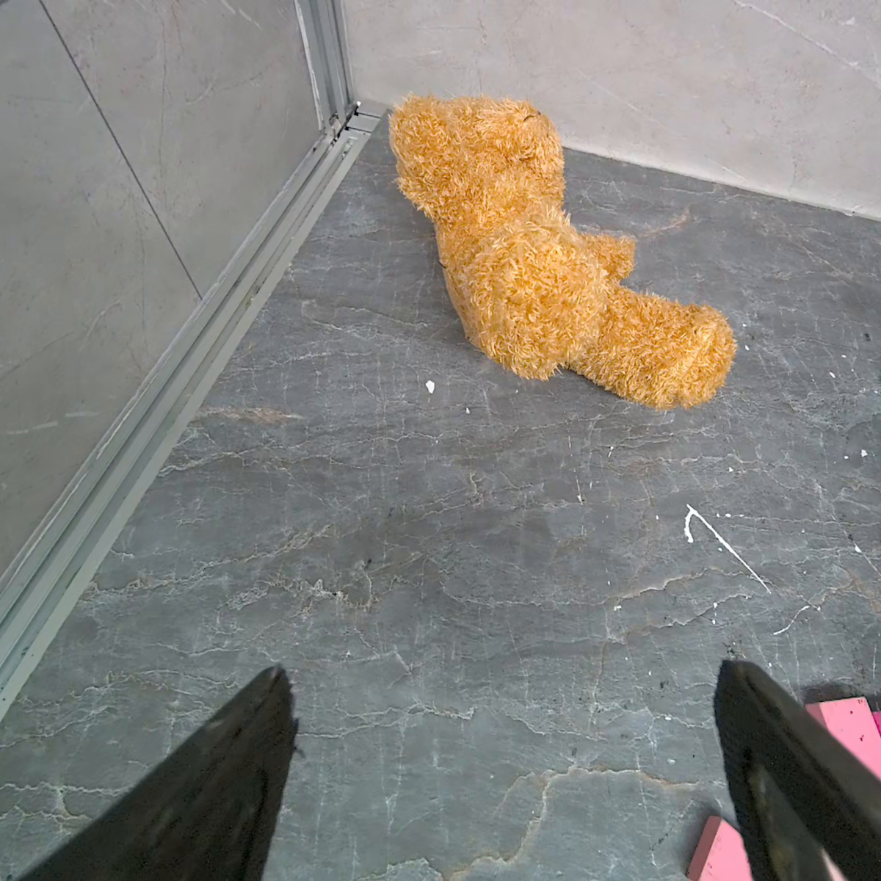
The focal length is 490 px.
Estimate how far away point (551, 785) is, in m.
0.250
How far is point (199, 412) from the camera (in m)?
0.334
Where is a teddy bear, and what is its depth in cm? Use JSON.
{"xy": [547, 310], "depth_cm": 22.0}
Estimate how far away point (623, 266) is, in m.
0.400
